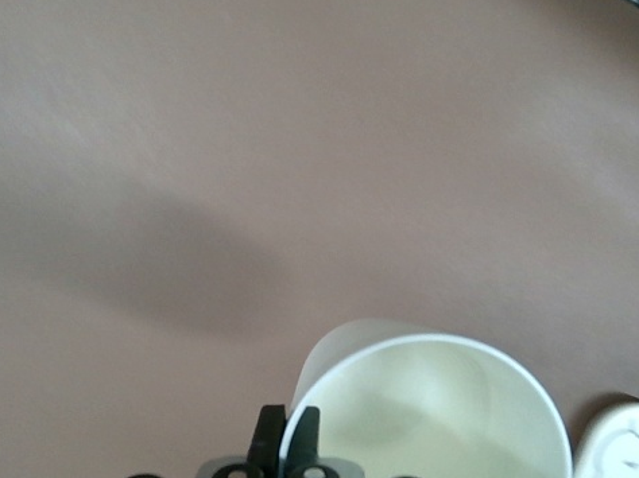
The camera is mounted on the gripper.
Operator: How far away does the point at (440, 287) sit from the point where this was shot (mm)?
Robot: Its depth is about 328 mm.
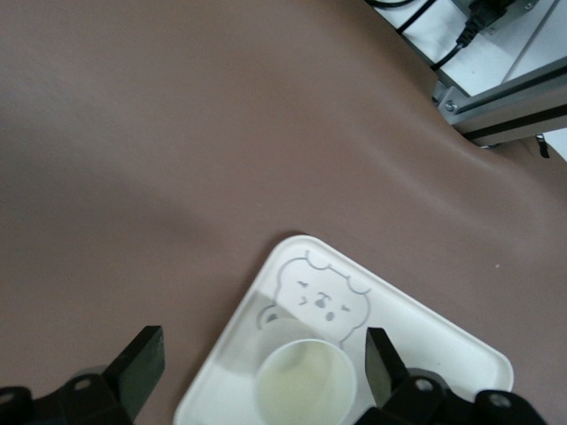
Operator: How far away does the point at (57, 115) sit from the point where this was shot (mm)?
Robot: Its depth is about 285 mm.
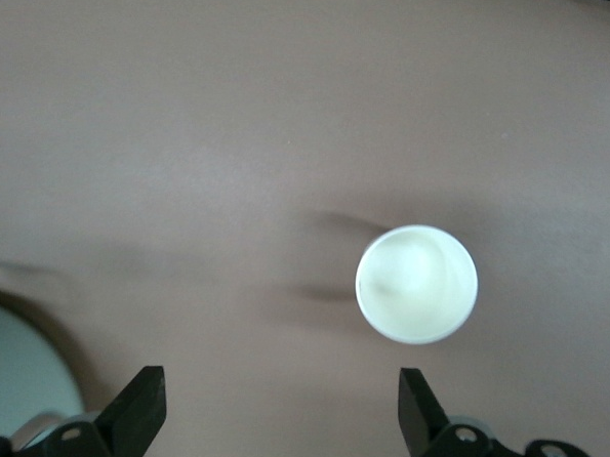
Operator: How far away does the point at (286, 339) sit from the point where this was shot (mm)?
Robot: Its depth is about 345 mm.
